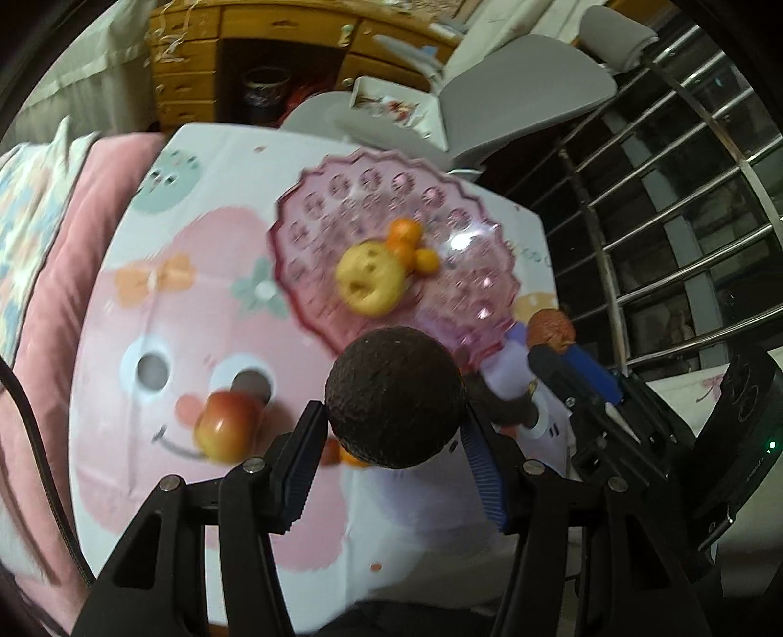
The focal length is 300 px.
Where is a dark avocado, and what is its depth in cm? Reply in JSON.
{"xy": [395, 388], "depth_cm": 9.8}
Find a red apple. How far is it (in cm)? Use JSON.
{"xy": [226, 425], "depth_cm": 19.9}
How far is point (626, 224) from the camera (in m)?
0.43
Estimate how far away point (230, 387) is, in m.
0.26
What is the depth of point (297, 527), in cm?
24.5
